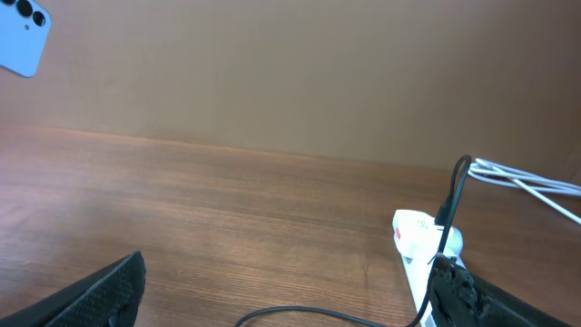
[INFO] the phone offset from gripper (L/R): left 24cm
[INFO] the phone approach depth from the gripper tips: 22cm
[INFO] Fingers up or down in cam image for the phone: up
